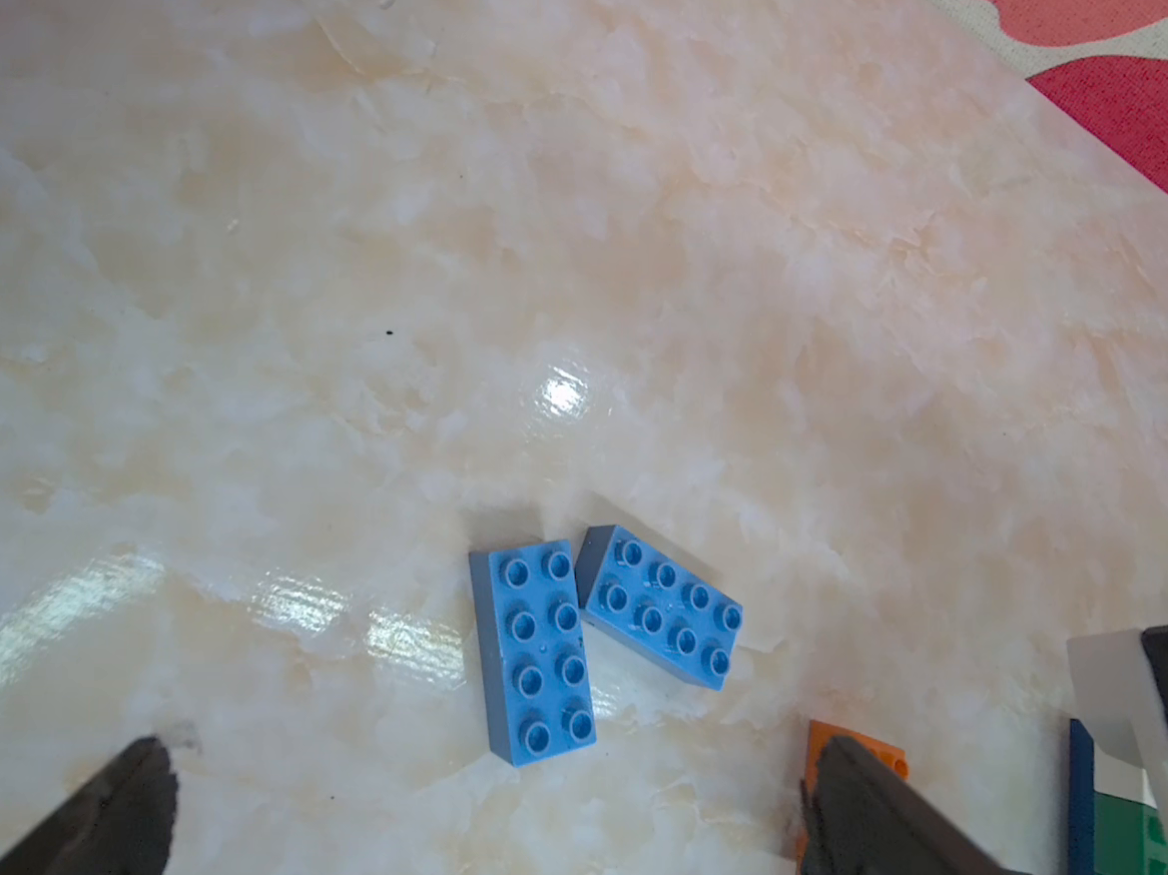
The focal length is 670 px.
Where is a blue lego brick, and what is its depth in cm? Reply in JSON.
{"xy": [541, 722], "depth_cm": 21.8}
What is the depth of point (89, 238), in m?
0.216
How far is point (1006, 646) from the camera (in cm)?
33.8
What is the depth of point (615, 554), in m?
0.244
